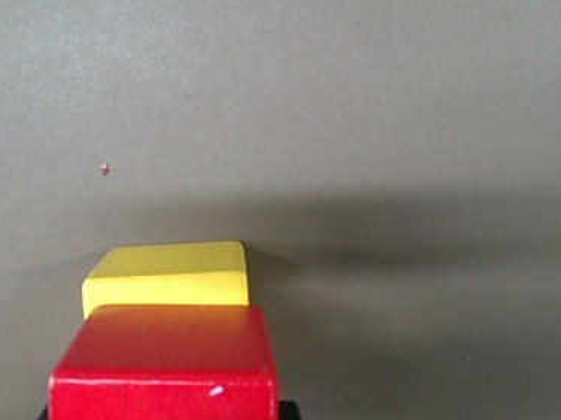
- What is the distance between the camera and the point at [332, 85]?
- 213 millimetres
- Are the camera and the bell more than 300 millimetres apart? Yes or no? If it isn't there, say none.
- none
- So how far away from us is the point at [449, 235] in this picture?
- 226 millimetres
